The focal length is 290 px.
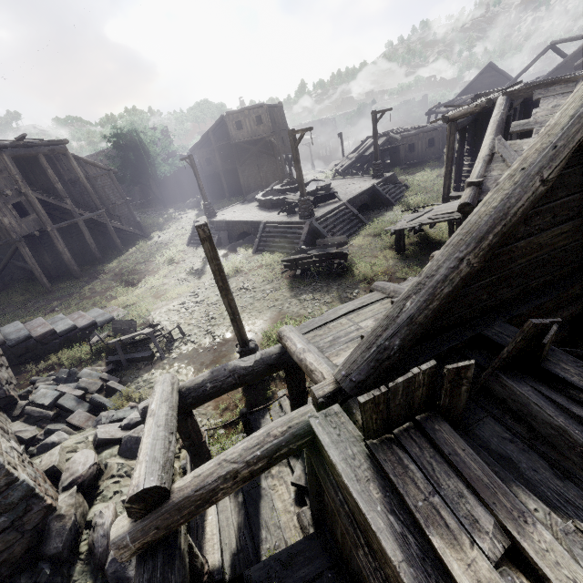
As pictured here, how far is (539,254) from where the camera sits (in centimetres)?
388

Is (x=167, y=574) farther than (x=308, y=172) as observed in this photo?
No

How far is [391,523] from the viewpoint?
2244 mm

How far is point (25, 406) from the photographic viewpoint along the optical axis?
822 cm

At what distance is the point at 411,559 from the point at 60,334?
15288 millimetres

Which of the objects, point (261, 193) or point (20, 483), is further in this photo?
point (261, 193)

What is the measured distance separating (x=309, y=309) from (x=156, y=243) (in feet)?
67.6

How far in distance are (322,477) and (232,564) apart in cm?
311

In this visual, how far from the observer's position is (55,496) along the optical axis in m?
5.63

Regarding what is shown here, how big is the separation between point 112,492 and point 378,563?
243 inches

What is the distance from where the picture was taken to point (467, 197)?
10688mm

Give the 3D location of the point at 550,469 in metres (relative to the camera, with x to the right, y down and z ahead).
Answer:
(2.22, 1.52, 2.49)

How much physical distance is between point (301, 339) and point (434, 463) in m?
2.76

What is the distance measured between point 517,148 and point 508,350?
11.9 m

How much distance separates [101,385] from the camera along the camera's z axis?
9.52 meters

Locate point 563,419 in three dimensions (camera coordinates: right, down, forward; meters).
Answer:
(2.41, 1.14, 2.59)

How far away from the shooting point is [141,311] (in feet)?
46.1

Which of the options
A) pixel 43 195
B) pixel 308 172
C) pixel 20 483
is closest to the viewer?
pixel 20 483

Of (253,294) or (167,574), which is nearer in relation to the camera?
(167,574)

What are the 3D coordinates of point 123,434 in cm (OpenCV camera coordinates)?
(-424, 362, 736)

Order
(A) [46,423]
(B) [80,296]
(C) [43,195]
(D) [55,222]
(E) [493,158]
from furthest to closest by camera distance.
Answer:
(D) [55,222]
(C) [43,195]
(B) [80,296]
(E) [493,158]
(A) [46,423]

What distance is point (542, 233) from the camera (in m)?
3.74

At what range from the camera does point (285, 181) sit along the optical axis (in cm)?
2320
